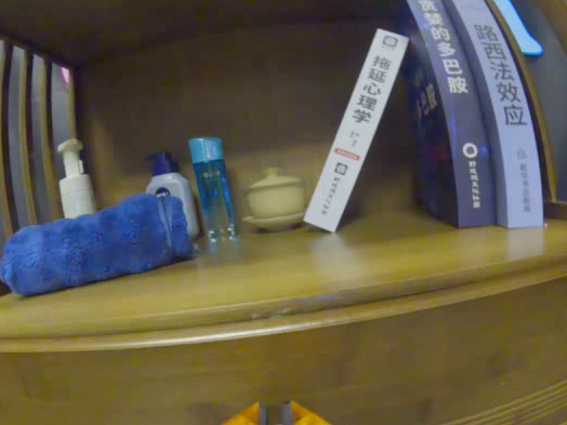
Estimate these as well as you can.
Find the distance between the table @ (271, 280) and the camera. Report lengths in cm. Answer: 19.1 cm
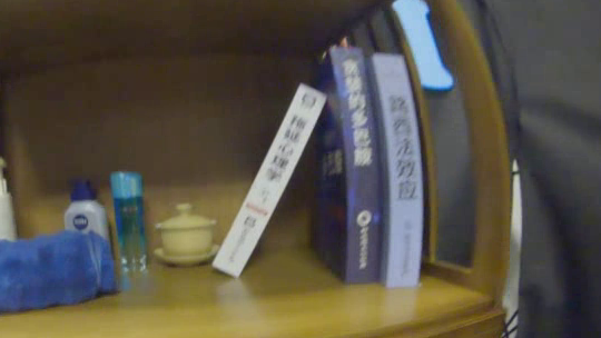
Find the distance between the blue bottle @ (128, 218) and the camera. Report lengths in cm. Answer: 42.4 cm
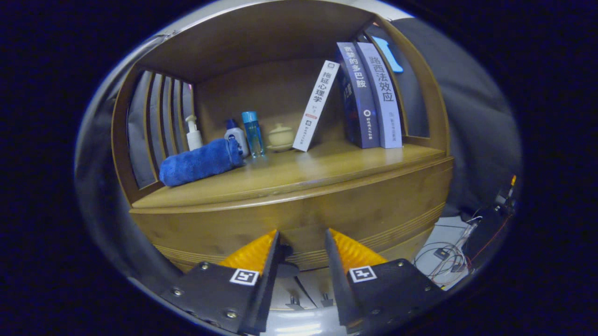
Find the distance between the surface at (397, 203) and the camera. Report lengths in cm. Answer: 15.0 cm
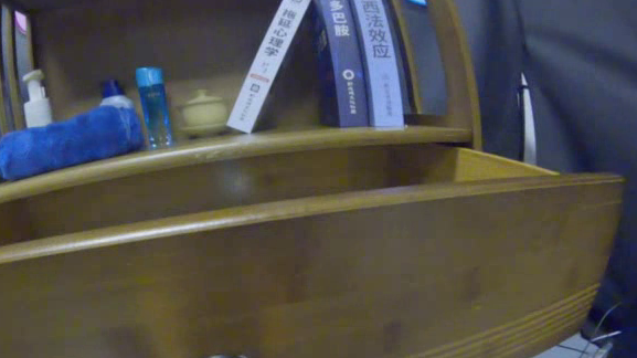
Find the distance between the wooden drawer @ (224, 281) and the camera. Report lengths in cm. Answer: 11.1 cm
